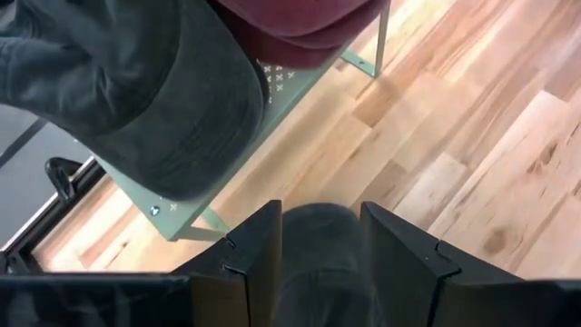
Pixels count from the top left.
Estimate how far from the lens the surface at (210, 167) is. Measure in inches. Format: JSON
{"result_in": 9.0}
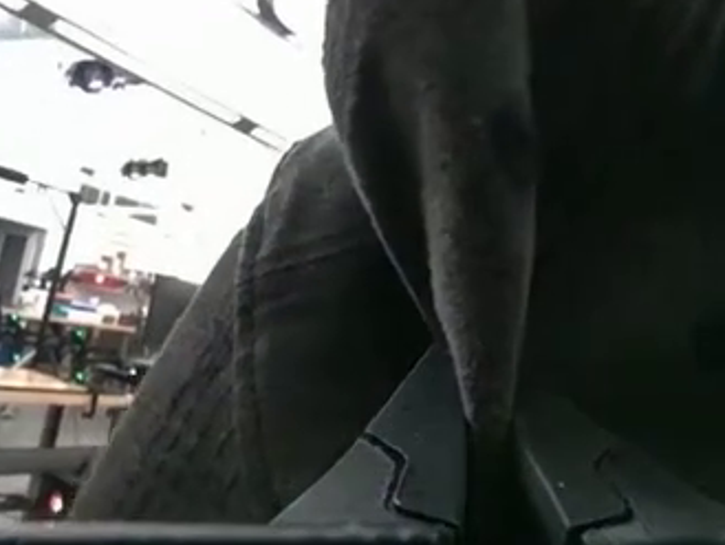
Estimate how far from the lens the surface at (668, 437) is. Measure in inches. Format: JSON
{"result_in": 4.3}
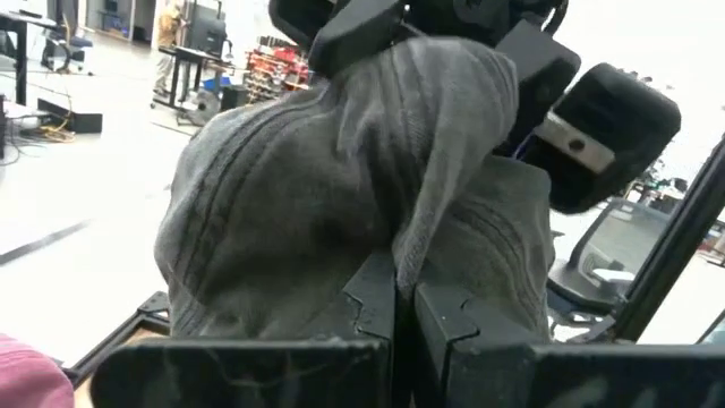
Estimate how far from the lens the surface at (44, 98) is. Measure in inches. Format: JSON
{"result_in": 138.0}
